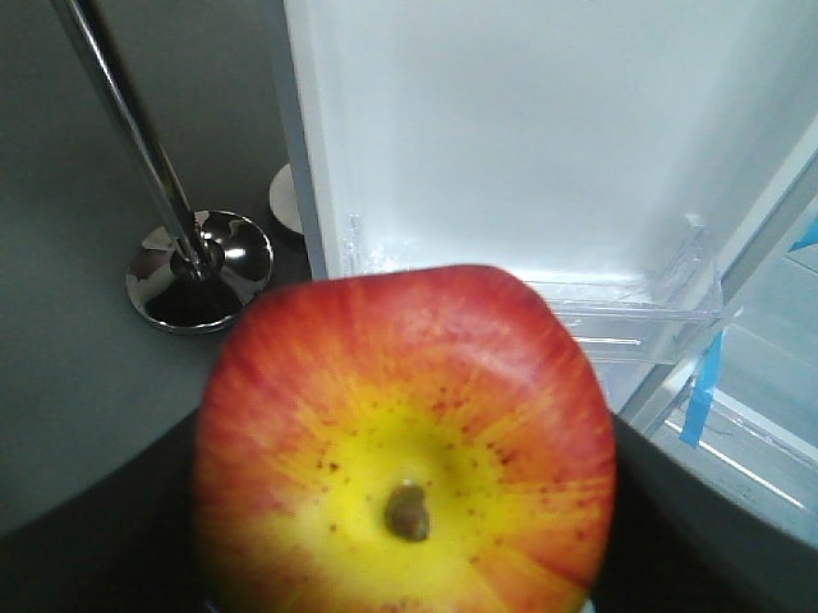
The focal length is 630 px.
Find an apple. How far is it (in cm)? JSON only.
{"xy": [404, 433], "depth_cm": 8.8}
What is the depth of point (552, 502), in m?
0.085
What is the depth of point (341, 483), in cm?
8.6
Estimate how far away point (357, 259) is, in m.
0.489
